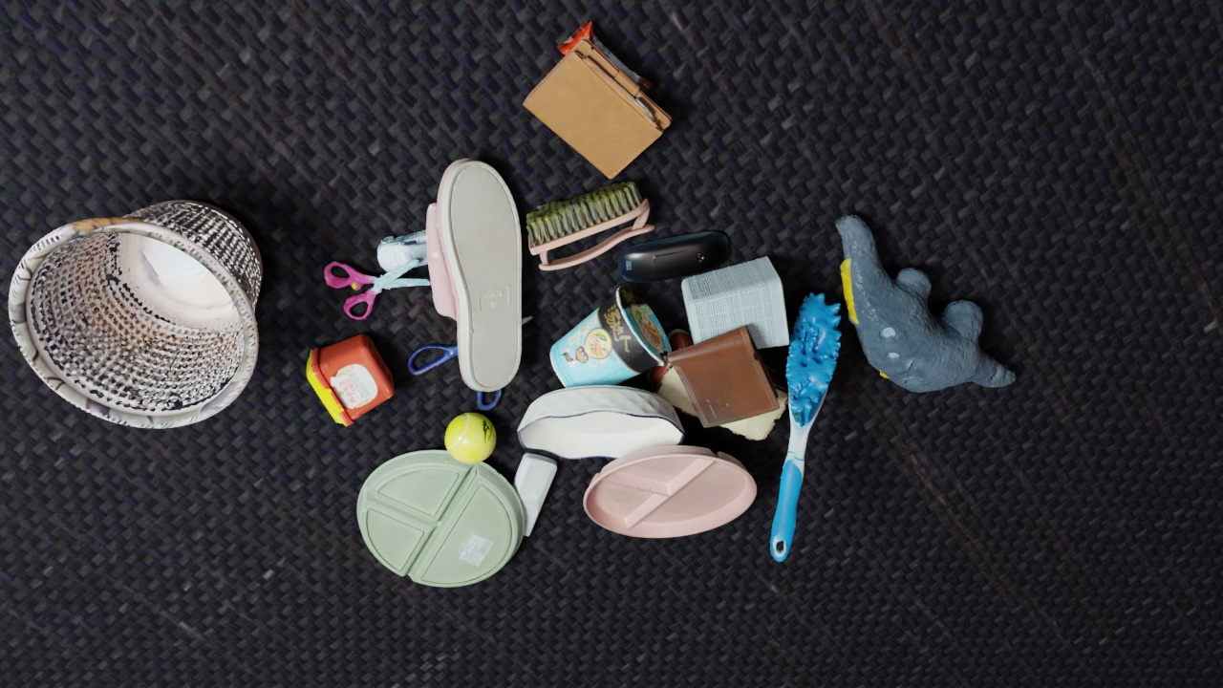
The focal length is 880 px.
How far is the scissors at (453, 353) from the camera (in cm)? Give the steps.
Opposite edges: (527, 316), (490, 410)
Physical size parallel to the image plane ≈ 12.8 cm
Size in pixels = √((527 − 490)² + (410 − 316)²) = 101 px
Distance = focal length × physical size / size in pixels = 880 × 12.8 / 101 = 111.5 cm
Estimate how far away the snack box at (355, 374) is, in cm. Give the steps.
Opposite edges: (313, 349), (355, 420)
Physical size parallel to the image plane ≈ 10.1 cm
Size in pixels = √((355 − 313)² + (420 − 349)²) = 82 px
Distance = focal length × physical size / size in pixels = 880 × 10.1 / 82 = 108.4 cm
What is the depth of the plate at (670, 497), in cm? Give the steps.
Opposite edges: (583, 498), (756, 484)
Physical size parallel to the image plane ≈ 23.0 cm
Size in pixels = √((756 − 583)² + (498 − 484)²) = 174 px
Distance = focal length × physical size / size in pixels = 880 × 23.0 / 174 = 116.3 cm
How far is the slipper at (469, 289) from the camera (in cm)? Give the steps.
Opposite edges: (474, 160), (474, 391)
Physical size parallel to the image plane ≈ 26.7 cm
Size in pixels = 391 − 160 = 231 px
Distance = focal length × physical size / size in pixels = 880 × 26.7 / 231 = 101.7 cm
